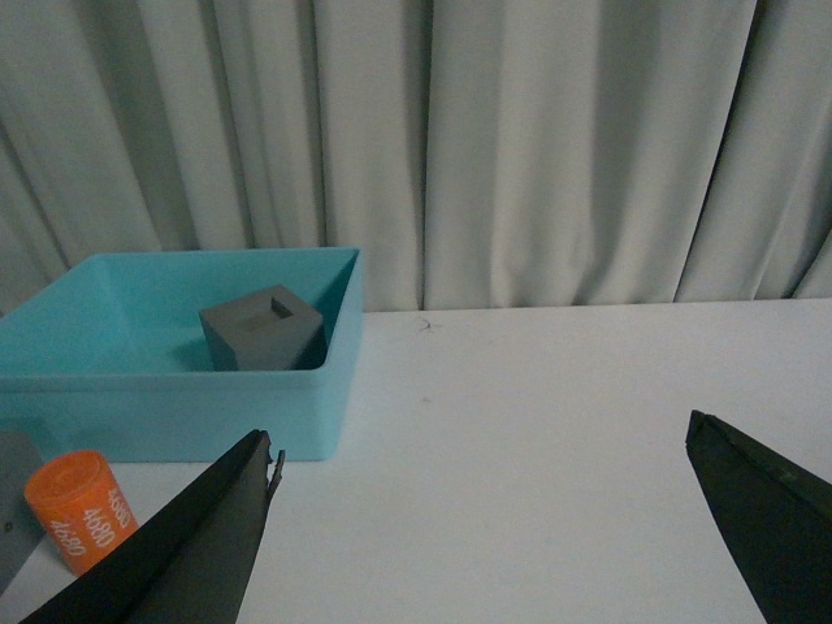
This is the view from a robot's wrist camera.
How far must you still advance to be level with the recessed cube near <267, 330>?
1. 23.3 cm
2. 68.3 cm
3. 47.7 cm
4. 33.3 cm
4

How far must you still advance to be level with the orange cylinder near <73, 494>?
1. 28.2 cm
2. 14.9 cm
2

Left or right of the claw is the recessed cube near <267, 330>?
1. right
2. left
2

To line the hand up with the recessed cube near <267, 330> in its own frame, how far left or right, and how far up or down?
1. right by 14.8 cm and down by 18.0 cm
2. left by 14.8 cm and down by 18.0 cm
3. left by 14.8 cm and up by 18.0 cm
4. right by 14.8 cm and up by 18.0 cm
2

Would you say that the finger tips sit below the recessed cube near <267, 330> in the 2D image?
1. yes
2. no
1

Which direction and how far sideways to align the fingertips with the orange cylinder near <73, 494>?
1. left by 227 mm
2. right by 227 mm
1

